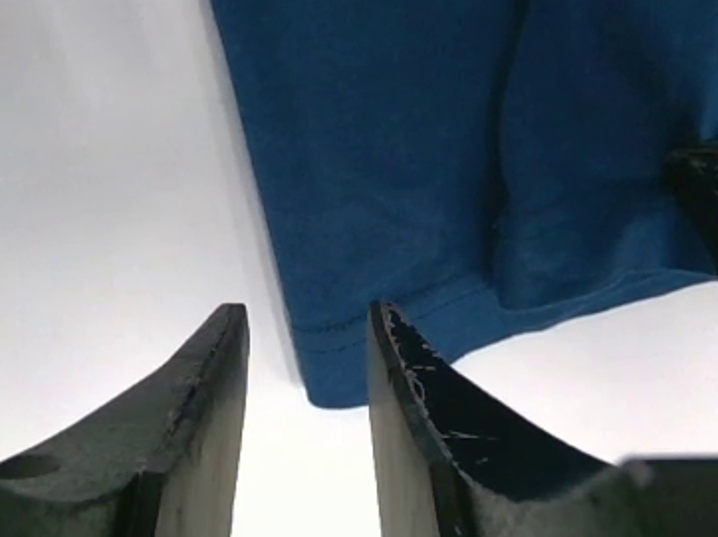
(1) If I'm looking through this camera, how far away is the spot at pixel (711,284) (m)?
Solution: 0.249
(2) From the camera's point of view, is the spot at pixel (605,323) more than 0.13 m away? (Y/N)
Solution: Y
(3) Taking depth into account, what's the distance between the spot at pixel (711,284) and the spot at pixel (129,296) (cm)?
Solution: 18.1
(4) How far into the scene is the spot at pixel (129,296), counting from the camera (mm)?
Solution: 187
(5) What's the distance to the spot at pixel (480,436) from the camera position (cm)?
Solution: 8.4
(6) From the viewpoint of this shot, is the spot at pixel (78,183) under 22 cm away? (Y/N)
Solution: Y
